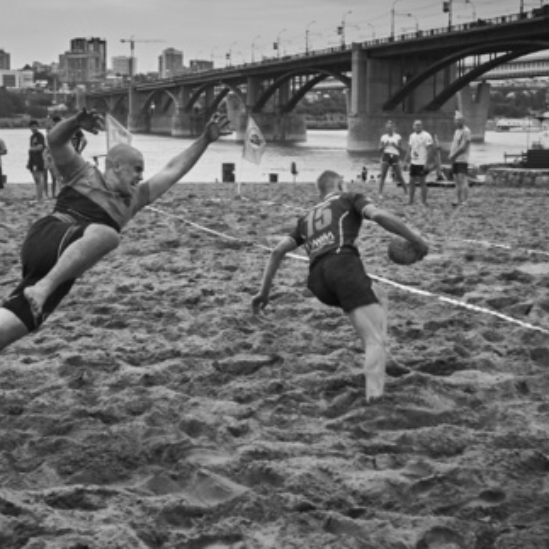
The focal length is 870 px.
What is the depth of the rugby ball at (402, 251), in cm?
556.2
